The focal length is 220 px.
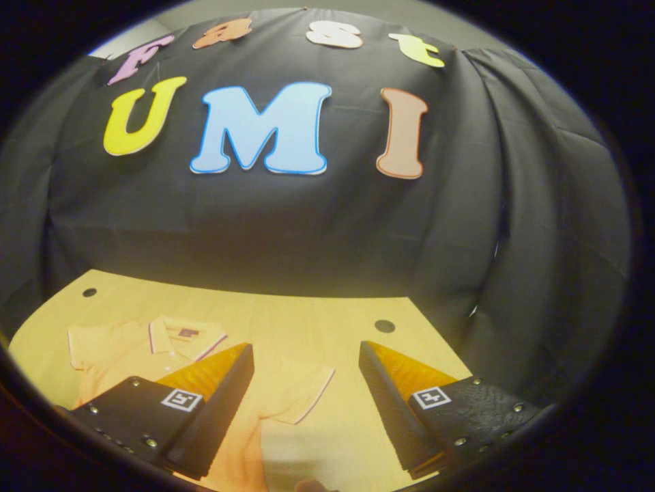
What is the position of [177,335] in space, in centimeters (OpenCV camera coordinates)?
(-28.4, 19.4, 31.2)

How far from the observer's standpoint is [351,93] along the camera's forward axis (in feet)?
1.440

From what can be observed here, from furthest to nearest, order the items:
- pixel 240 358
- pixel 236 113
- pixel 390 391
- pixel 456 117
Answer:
pixel 456 117, pixel 236 113, pixel 240 358, pixel 390 391

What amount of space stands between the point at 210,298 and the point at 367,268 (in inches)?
16.54

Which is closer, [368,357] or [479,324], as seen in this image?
[368,357]

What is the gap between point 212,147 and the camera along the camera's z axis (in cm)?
43.3

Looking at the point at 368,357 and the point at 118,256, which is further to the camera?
the point at 118,256

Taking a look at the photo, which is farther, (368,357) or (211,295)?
(211,295)

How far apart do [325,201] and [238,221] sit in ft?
0.704

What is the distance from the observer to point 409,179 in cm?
52.9

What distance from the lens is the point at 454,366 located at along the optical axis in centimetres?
32.8

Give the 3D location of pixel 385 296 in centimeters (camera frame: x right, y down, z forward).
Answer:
(17.7, 16.8, 62.5)

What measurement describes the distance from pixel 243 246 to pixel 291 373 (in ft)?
1.144

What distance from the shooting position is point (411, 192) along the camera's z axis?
543 millimetres

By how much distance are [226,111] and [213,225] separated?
0.341 metres

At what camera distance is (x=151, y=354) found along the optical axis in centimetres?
24.2

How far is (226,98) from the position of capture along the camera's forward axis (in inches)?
15.68

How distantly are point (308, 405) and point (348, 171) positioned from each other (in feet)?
1.782

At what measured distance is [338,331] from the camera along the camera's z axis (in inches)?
17.10

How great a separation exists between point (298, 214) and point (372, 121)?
33.6 centimetres

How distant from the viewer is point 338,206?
20.64 inches

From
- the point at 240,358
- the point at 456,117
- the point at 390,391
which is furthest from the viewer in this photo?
the point at 456,117

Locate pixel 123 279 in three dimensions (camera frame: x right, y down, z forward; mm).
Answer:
(-604, 109, 432)
